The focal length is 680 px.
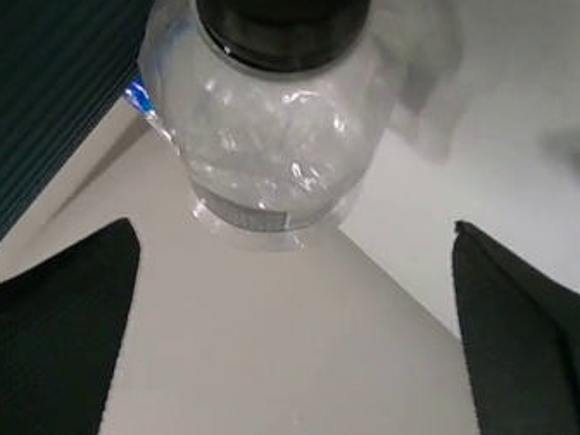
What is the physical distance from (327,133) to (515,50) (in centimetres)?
3.8

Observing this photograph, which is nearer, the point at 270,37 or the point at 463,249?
the point at 270,37

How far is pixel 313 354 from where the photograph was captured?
1.08 m

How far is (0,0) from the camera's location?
130mm

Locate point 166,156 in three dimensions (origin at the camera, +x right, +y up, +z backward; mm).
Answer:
(-207, 105, -1148)

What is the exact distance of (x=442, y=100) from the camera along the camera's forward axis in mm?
172

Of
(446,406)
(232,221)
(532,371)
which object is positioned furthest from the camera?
(446,406)

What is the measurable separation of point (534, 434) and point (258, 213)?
0.09 meters

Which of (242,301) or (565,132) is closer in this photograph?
(565,132)

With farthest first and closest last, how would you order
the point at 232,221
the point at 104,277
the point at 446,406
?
the point at 446,406 → the point at 232,221 → the point at 104,277

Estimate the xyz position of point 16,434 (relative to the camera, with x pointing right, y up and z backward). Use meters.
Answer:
(-0.035, -0.028, -0.091)

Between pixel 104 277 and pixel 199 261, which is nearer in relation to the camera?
pixel 104 277

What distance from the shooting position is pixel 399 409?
1057 mm

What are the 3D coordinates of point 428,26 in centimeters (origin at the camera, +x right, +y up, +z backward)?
(2.9, 4.0, -13.9)

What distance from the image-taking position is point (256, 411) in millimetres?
1069

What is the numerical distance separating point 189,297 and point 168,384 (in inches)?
5.28

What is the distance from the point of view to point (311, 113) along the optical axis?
12.7 cm

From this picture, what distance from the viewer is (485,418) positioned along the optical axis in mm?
111

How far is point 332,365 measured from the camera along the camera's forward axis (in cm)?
107.4

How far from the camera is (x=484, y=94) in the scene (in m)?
0.15

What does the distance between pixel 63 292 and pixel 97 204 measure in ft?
3.52

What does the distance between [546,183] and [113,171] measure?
1.05 meters

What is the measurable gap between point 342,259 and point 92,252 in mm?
991
